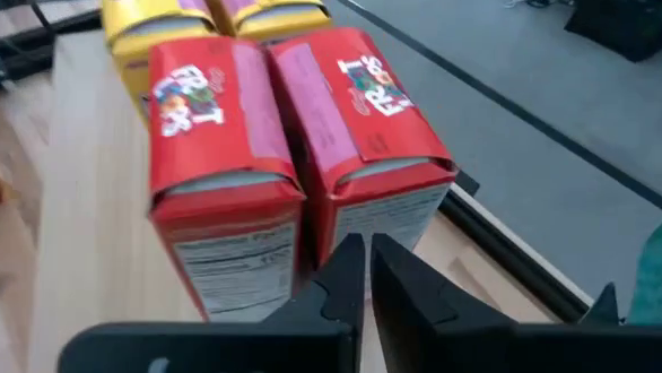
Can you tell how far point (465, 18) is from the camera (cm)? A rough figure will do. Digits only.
226
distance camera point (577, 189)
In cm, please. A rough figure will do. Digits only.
154
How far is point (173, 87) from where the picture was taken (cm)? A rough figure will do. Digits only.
11
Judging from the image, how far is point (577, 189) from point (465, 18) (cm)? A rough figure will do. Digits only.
129
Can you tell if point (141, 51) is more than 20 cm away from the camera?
No
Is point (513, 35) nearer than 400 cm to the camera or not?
Yes
